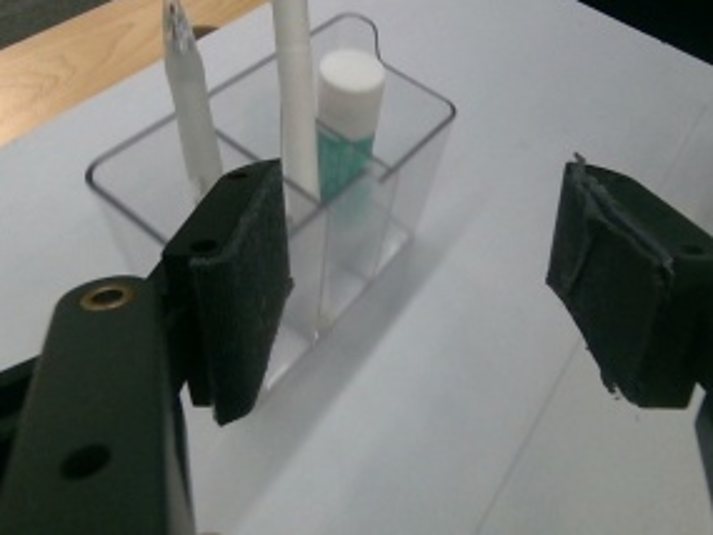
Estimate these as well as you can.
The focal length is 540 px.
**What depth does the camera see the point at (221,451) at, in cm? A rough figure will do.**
22 centimetres

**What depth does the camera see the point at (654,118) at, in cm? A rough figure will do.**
37 centimetres

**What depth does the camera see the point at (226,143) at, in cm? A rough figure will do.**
21 centimetres

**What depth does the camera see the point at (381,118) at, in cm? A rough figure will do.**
24 centimetres

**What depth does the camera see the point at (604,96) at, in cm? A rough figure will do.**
38 centimetres

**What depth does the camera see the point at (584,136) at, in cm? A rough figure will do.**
35 centimetres

